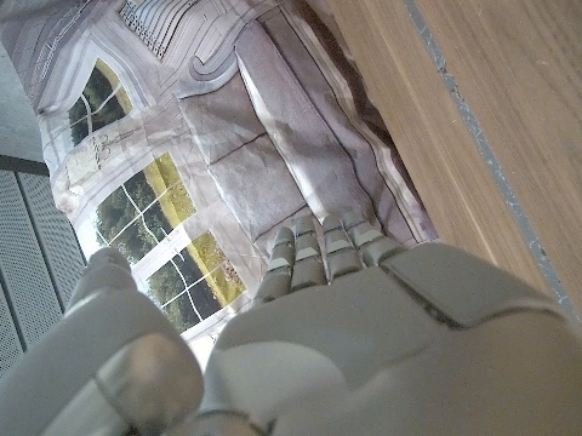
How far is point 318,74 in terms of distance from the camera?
571 millimetres

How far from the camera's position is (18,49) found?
743mm

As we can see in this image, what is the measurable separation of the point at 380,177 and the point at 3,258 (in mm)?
1523

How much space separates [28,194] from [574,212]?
1.87 meters

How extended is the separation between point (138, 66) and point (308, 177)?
1.695 feet

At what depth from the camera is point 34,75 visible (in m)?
0.73

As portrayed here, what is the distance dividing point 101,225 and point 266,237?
39.2 centimetres

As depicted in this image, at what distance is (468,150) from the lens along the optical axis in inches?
12.77

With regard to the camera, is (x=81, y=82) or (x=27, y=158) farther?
(x=27, y=158)

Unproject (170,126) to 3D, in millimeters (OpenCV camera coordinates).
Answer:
(-279, -194, 620)

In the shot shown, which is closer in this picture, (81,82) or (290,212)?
(290,212)

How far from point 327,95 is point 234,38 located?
9.17 inches

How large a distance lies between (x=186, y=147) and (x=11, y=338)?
1.13 metres

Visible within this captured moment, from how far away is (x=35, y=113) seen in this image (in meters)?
0.76

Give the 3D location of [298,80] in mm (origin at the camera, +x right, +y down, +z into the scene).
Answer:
(16, -263, 573)

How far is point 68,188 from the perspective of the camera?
0.65m

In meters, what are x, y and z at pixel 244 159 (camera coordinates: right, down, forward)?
(-0.100, -0.114, 0.577)

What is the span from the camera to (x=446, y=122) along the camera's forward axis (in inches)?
13.56

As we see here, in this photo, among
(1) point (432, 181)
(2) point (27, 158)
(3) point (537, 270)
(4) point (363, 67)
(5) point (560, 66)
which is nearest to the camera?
(5) point (560, 66)

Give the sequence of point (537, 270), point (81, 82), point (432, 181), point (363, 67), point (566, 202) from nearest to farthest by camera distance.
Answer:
1. point (566, 202)
2. point (537, 270)
3. point (432, 181)
4. point (363, 67)
5. point (81, 82)

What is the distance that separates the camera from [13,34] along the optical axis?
2.448ft

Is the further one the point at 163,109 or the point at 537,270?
the point at 163,109

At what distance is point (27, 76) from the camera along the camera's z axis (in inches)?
29.12
